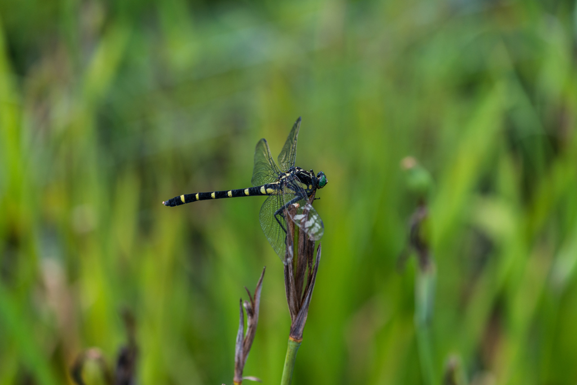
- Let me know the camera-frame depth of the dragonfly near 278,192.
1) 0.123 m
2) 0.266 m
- 2)
